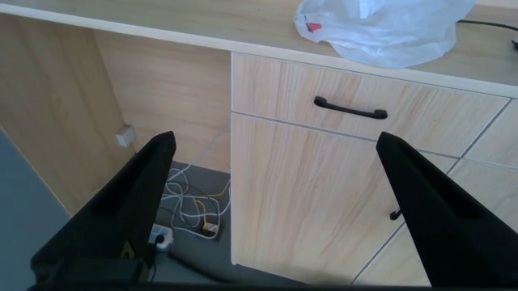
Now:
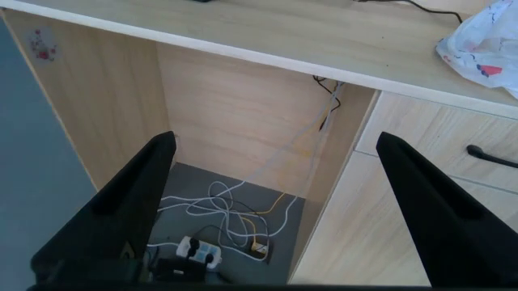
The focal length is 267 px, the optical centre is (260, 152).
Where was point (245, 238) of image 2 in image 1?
[197, 219]
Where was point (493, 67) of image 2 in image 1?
[315, 24]
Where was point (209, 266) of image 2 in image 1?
[159, 246]
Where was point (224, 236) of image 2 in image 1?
[177, 218]
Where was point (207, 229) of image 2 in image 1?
[159, 212]
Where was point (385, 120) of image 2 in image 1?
[244, 80]
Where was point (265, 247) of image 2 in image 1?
[216, 226]
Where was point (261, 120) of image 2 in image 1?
[203, 104]
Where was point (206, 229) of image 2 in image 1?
[159, 212]
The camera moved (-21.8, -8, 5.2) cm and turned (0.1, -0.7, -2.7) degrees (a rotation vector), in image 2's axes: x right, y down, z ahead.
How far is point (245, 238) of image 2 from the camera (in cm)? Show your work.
Match in image 1: (197, 219)
Lens distortion: small
Without the rotation = (197, 219) rotated by (-0.1, 0.7, 2.7) degrees = (197, 216)
Shift in x = 197 - 245 = -48 px
Pixels from centre = 197 - 260 = -63 px
Depth = (focal length * move right - pixels from centre * move ahead) / shift = (267 * (-21.8) - (-63) * 5.2) / (-48) = (-5820.6 - (-327.6)) / (-48) = -5493 / (-48) = 114.4 cm
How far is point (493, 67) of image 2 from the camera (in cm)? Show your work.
Match in image 1: (315, 24)
Lens distortion: small
Without the rotation = (315, 24) rotated by (-0.1, 0.7, 2.7) degrees = (324, 27)
Shift in x = 324 - 493 = -169 px
Pixels from centre = 324 - 260 = 64 px
Depth = (focal length * move right - pixels from centre * move ahead) / shift = (267 * (-21.8) - 64 * 5.2) / (-169) = (-5820.6 - 332.8) / (-169) = -6153.4 / (-169) = 36.4 cm
